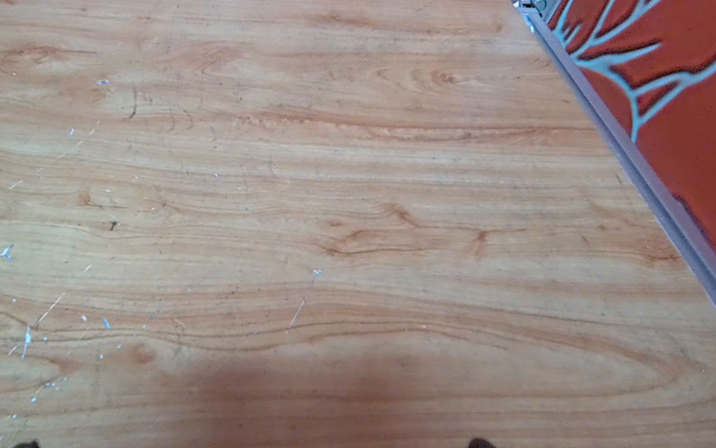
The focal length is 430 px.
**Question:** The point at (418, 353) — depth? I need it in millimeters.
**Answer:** 189

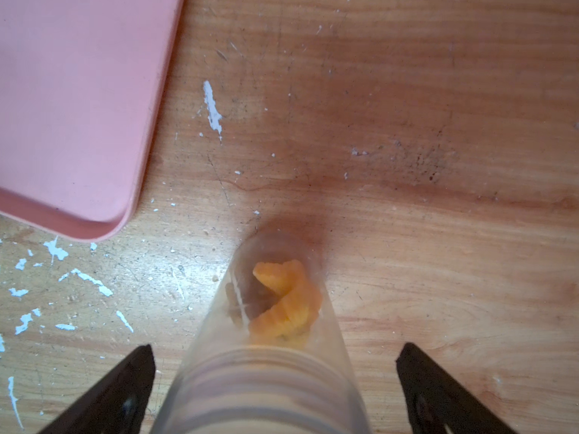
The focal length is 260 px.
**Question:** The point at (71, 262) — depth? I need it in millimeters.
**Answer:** 174

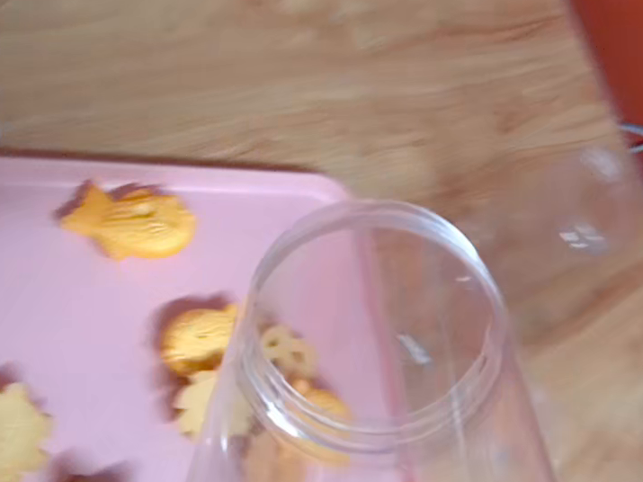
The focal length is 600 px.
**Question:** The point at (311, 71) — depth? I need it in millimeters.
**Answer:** 452

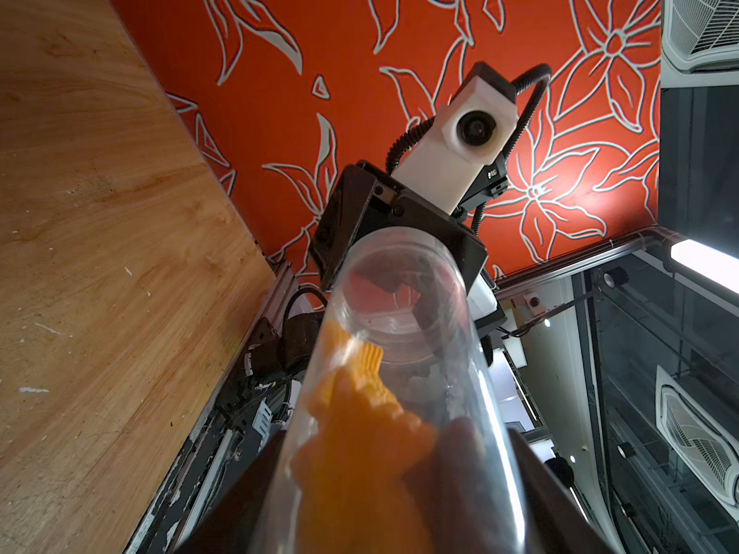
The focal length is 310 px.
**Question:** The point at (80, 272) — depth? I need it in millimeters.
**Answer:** 343

